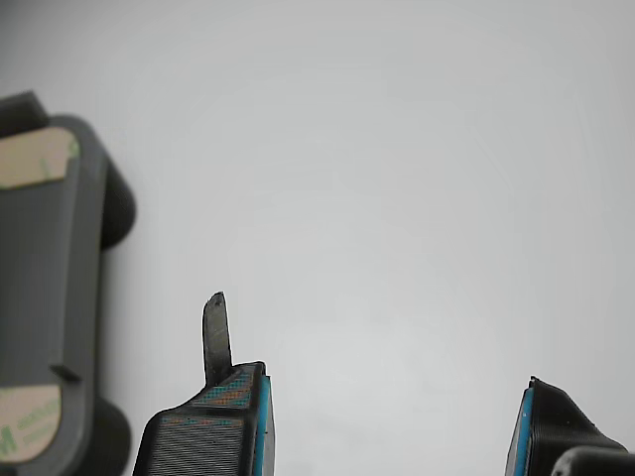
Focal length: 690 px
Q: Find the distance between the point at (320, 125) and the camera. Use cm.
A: 32.1cm
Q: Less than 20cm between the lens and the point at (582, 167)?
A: no
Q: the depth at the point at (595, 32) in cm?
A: 33.6cm
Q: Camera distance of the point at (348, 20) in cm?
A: 35.1cm
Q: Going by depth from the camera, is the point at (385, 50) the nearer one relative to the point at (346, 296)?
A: no
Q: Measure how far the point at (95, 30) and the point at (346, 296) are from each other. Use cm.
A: 22.8cm
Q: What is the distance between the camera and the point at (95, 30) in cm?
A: 36.8cm
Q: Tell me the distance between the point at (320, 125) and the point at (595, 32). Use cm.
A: 16.7cm
